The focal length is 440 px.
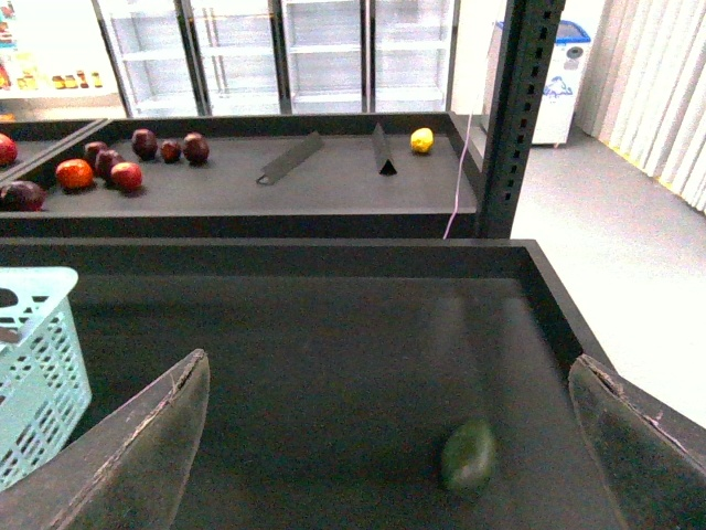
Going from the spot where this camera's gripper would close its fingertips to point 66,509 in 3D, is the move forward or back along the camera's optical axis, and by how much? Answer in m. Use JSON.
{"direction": "back", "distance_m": 0.043}

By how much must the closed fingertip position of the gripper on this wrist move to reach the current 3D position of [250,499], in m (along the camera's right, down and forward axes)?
(-0.118, 0.224, 0.370)

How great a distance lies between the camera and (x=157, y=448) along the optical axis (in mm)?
76

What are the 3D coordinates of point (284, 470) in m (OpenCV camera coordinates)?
(-0.079, 0.228, 0.497)

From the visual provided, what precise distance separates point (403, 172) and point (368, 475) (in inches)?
34.33

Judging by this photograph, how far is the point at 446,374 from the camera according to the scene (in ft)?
2.026

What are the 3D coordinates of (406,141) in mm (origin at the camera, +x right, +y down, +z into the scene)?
(171, -415, 1417)

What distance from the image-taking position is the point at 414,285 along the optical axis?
801 mm

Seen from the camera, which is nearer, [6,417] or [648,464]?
[648,464]

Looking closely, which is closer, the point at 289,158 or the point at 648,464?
the point at 648,464

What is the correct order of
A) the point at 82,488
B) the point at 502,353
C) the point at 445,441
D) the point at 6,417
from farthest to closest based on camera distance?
the point at 502,353
the point at 445,441
the point at 6,417
the point at 82,488

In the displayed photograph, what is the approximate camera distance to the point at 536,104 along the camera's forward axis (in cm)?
65.3

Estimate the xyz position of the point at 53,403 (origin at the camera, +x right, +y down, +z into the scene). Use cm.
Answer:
(-33.0, 14.7, 47.9)

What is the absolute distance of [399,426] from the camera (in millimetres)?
540

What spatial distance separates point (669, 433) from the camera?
0.072 metres

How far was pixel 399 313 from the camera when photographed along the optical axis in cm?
73.5

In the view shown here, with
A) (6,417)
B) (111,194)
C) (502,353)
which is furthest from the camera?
(111,194)

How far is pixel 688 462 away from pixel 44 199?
1.331 meters

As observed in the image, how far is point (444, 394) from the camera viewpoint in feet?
1.923

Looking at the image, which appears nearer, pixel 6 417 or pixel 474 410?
pixel 6 417

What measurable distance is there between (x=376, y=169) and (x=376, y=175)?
4.5cm

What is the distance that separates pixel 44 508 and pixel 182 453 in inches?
1.13

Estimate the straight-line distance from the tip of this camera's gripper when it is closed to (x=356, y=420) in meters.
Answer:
0.482

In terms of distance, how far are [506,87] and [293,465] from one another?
60.6 centimetres

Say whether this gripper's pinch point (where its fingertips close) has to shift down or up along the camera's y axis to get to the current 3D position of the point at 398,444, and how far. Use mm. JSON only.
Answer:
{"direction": "down", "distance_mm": 183}

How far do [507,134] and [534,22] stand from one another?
0.514ft

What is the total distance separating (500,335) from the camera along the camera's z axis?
68.9 cm
